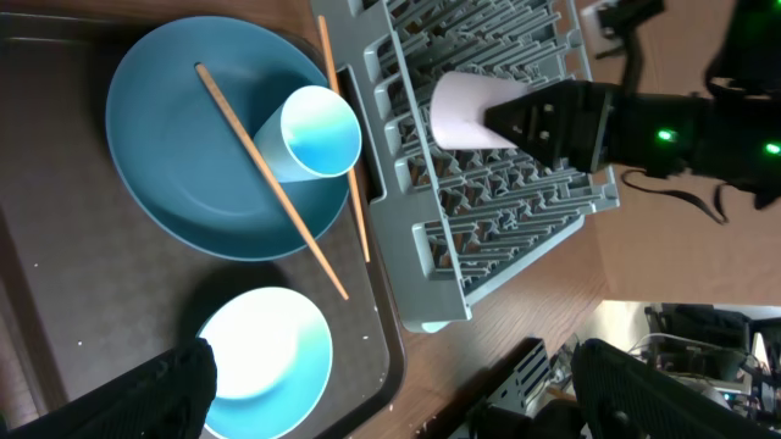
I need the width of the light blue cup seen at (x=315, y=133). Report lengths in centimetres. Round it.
I'd estimate 9 cm.
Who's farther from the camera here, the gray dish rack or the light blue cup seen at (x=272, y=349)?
That would be the gray dish rack.
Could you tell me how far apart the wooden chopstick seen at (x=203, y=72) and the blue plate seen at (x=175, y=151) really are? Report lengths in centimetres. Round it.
Somewhere around 7 cm.
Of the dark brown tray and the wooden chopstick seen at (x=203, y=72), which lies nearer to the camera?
The dark brown tray is closest.
